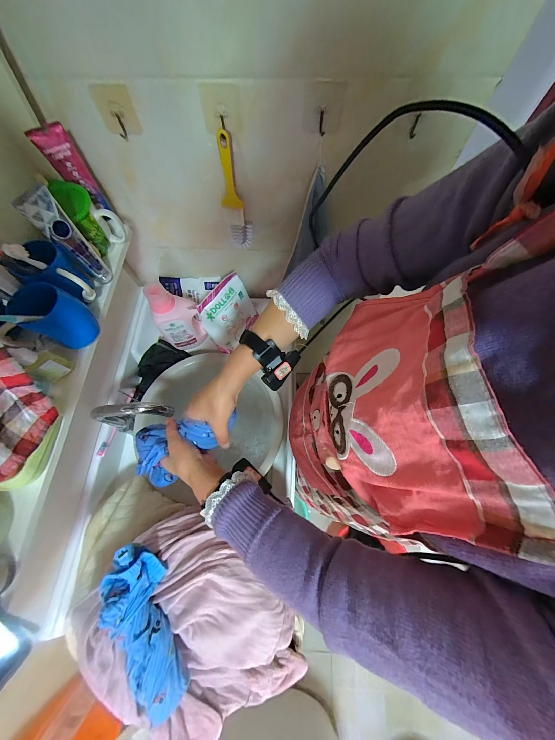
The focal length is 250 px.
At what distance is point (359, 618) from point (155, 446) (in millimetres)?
338

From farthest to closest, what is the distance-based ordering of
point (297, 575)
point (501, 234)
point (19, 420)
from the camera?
point (19, 420) → point (297, 575) → point (501, 234)

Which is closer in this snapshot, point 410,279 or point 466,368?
point 466,368

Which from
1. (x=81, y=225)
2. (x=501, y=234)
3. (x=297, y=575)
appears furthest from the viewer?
(x=81, y=225)

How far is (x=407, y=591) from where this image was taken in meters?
0.198

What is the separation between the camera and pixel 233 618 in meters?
0.357

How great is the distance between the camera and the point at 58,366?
0.396m

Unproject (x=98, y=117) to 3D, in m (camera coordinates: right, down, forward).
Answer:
(-0.268, -0.378, 0.379)

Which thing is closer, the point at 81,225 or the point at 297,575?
the point at 297,575

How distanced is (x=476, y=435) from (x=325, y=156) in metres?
0.524

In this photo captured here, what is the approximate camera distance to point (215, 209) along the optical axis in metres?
0.590

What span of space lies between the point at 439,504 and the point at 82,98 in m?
0.639

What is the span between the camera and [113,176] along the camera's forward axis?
467mm

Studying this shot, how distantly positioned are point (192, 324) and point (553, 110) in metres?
0.649

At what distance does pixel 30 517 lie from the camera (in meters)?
0.364

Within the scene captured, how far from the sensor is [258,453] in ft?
2.131

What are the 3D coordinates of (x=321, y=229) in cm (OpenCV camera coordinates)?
(9.8, -31.4, 56.5)

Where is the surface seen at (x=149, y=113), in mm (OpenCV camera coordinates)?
(-207, -415, 411)

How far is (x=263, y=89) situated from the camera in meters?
0.347

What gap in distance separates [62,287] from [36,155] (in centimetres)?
20.4

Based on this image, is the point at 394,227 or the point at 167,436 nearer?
the point at 394,227

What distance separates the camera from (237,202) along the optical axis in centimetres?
46.9

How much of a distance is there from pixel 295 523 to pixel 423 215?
0.358 m
